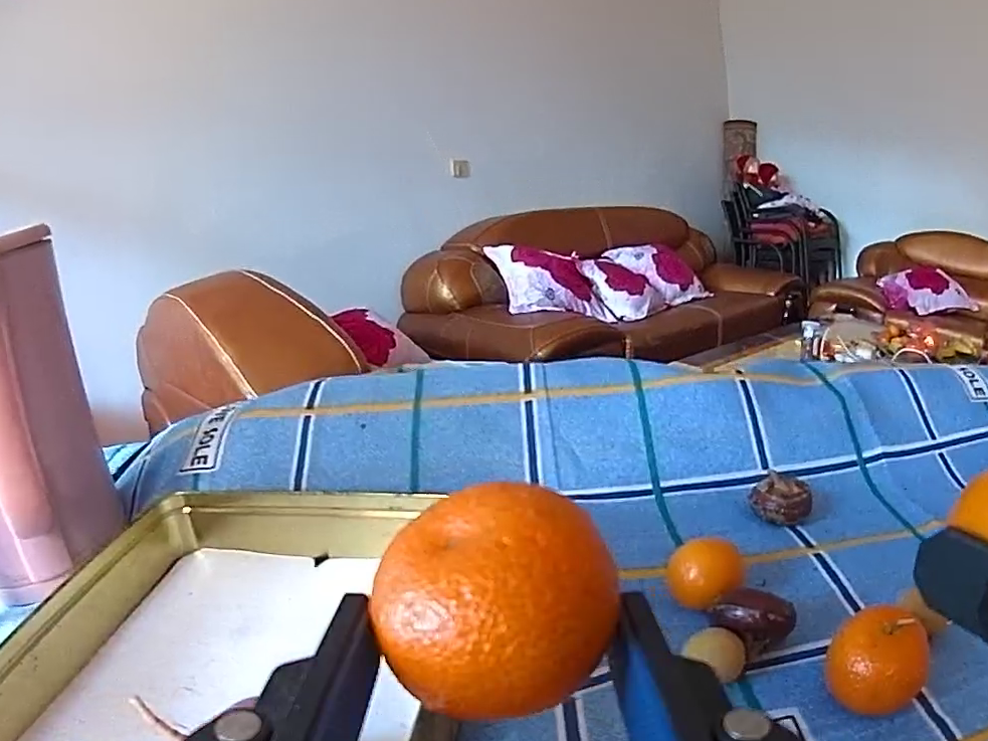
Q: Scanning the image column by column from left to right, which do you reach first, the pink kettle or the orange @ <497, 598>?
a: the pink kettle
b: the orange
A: a
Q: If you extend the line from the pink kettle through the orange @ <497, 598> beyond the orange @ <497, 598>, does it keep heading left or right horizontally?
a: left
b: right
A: b
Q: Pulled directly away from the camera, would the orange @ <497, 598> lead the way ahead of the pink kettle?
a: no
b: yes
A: a
